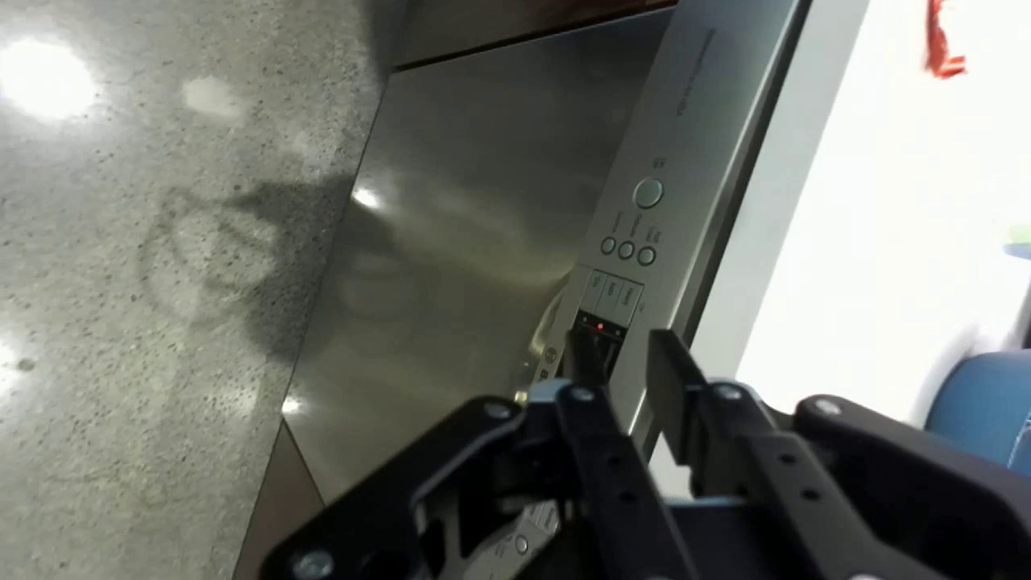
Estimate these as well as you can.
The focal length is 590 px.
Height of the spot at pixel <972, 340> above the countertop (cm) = 0.0
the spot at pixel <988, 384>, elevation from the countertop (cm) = 2.7
